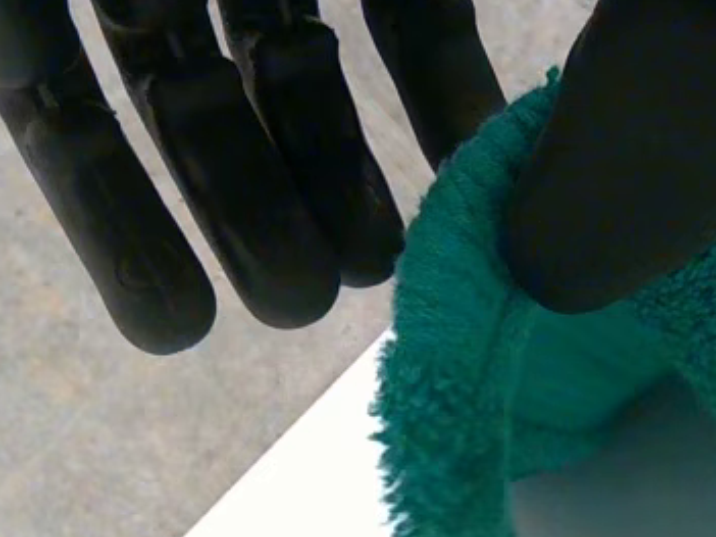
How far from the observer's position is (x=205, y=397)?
0.607 metres

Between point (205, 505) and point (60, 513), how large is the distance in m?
0.105

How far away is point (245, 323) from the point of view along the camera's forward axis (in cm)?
61.5

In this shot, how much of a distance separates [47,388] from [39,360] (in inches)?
0.85

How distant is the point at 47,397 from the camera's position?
1.899 feet

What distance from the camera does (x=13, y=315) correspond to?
0.574m

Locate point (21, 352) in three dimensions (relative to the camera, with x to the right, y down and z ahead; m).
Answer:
(-0.241, 0.061, 0.575)

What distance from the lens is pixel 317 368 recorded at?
0.628m

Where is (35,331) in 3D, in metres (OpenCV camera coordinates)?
(-0.232, 0.046, 0.578)

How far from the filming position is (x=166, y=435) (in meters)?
0.599

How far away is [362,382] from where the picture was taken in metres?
0.576

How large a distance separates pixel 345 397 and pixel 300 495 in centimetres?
10.9

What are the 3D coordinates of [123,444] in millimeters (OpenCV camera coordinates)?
(-175, 131, 592)

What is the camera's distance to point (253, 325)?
617 mm

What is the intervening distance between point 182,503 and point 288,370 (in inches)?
5.07

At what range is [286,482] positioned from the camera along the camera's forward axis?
0.519 m
